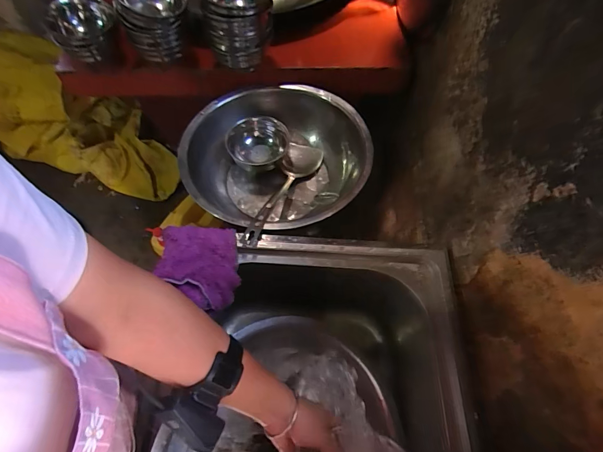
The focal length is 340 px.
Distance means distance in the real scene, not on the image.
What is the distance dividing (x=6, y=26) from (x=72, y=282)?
183.3cm

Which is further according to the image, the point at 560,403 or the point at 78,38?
the point at 78,38

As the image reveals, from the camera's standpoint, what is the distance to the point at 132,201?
146.3 cm

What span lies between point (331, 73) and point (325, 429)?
0.677 m

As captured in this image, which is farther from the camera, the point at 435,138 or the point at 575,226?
the point at 435,138

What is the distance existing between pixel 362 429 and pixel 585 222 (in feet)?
1.062

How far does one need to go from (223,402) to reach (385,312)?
340 millimetres

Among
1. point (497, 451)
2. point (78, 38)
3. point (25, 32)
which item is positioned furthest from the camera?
point (25, 32)

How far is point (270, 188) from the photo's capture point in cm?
76.1

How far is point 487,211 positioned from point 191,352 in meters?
0.424

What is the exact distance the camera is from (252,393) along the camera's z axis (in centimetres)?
37.3

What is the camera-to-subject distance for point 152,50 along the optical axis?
676mm

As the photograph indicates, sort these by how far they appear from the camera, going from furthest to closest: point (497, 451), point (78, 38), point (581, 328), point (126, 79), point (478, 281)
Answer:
point (126, 79)
point (78, 38)
point (478, 281)
point (497, 451)
point (581, 328)

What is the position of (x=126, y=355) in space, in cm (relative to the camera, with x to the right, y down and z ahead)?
(-16.7, 12.4, 31.6)

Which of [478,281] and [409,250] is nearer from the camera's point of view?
[478,281]

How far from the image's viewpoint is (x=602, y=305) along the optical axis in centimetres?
30.7

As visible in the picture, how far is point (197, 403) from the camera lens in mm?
337

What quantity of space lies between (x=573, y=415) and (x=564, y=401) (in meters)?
0.014

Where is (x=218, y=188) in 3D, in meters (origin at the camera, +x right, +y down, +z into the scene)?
(-0.184, -0.083, 0.742)

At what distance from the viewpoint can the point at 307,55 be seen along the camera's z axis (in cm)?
82.1

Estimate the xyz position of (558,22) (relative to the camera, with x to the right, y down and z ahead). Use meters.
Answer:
(0.260, -0.206, 0.356)

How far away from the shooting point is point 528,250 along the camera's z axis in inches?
15.71

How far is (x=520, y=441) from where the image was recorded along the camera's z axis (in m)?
0.402
